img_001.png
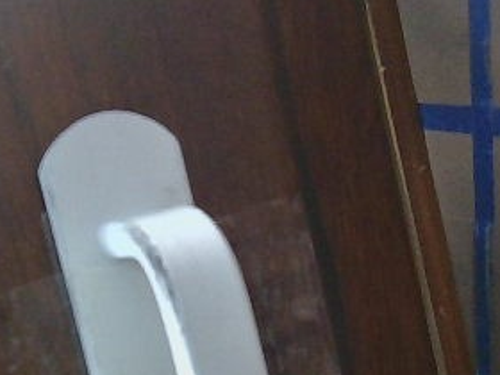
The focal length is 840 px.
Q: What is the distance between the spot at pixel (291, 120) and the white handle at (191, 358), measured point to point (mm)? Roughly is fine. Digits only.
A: 177
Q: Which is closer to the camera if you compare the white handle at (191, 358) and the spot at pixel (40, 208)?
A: white handle at (191, 358)
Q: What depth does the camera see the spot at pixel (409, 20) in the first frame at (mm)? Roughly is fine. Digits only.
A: 315
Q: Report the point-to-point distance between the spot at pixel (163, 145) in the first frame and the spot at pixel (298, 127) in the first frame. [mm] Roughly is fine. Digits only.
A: 139
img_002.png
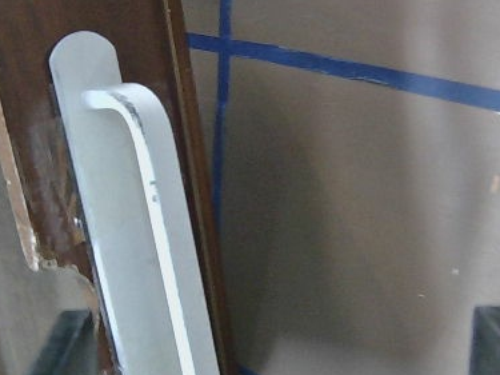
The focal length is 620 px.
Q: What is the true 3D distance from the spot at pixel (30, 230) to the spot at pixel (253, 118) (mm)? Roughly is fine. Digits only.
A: 193
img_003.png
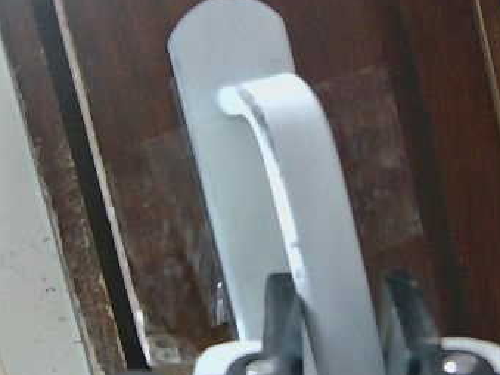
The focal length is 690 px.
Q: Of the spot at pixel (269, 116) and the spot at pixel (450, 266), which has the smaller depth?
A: spot at pixel (269, 116)
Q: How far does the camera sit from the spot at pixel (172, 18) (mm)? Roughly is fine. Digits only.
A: 172
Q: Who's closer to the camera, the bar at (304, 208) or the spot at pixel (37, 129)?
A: bar at (304, 208)
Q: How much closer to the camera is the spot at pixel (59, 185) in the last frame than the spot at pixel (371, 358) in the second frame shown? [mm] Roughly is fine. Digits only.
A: 134
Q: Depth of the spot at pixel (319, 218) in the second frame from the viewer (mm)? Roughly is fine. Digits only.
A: 375
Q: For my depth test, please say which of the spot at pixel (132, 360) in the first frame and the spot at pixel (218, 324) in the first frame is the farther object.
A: spot at pixel (132, 360) in the first frame
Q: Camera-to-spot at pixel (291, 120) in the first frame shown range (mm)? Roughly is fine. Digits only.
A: 300
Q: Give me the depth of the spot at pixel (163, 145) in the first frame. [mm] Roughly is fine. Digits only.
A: 166
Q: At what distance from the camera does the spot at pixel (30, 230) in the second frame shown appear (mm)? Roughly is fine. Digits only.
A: 217
